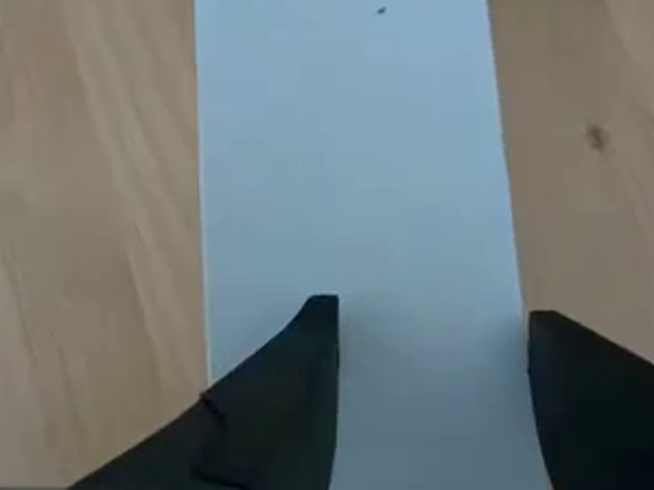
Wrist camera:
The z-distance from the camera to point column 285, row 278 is 11.5 centimeters.
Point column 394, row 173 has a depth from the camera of 11.7 centimeters.
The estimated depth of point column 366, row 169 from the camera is 11.7 centimeters.
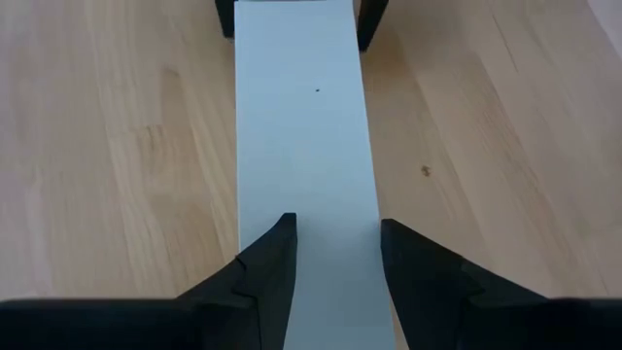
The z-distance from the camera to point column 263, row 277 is 6.6 centimeters.
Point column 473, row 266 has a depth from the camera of 7.1 centimeters.
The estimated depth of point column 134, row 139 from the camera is 14.8 centimeters.
